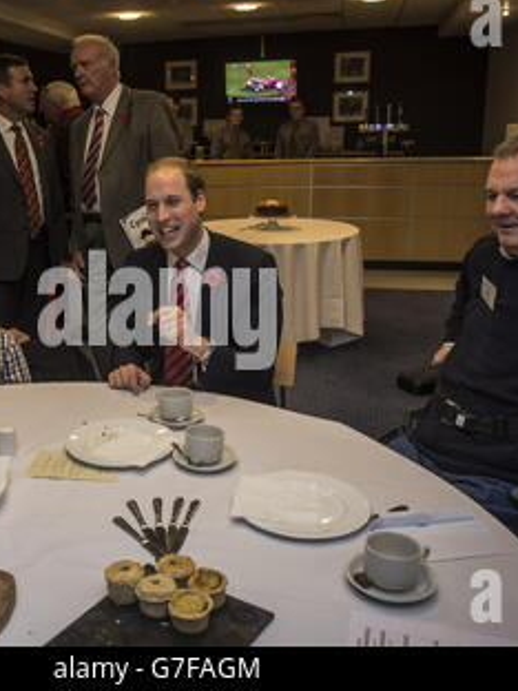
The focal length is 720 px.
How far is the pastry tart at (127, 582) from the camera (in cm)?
103.2
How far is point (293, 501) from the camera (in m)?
1.291
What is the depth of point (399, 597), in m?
1.033
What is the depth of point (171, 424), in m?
1.721
